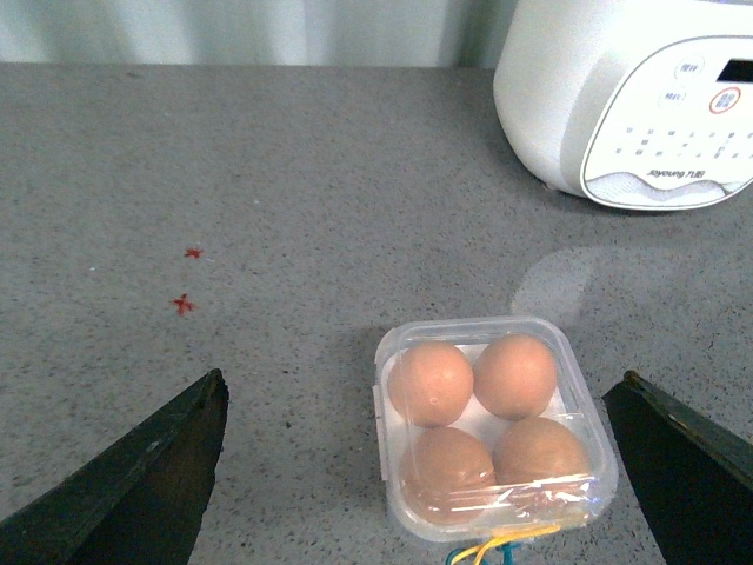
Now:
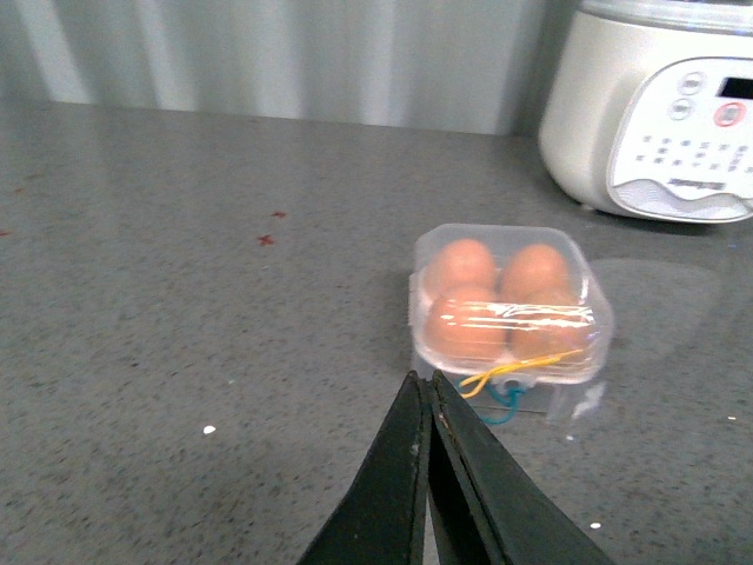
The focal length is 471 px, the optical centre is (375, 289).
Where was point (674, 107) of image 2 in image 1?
[664, 95]
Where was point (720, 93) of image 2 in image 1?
[718, 77]
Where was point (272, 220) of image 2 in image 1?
[186, 265]
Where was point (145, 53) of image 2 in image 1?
out of view
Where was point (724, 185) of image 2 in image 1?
[706, 172]
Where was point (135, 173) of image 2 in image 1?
out of view
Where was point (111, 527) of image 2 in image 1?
out of view
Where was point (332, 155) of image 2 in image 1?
[245, 130]
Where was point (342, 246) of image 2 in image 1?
[280, 299]
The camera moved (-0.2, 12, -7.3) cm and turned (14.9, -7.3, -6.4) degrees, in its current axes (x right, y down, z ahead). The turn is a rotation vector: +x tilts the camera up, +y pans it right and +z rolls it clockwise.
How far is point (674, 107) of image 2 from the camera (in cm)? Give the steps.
Match in image 1: (664, 95)
Lens distortion: small
With the camera's turn undone = (664, 95) rotated by (-14.9, 7.3, 6.4) degrees = (746, 253)
Parallax in y = 253 - 107 = 146 px
Pixels from centre = 253 - 289 = -36 px
Depth = (focal length × move down - pixels from centre × move ahead) / parallax = (471 × 12 - (-36) × (-7.3)) / 146 = (5652 - 262.8) / 146 = 5389.2 / 146 = 36.9 cm
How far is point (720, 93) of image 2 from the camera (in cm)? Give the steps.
Match in image 1: (718, 77)
Lens distortion: small
With the camera's turn undone = (718, 77) rotated by (-14.9, 7.3, 6.4) degrees = (806, 240)
Parallax in y = 240 - 93 = 147 px
Pixels from centre = 240 - 289 = -49 px
Depth = (focal length × move down - pixels from centre × move ahead) / parallax = (471 × 12 - (-49) × (-7.3)) / 147 = (5652 - 357.7) / 147 = 5294.3 / 147 = 36.0 cm
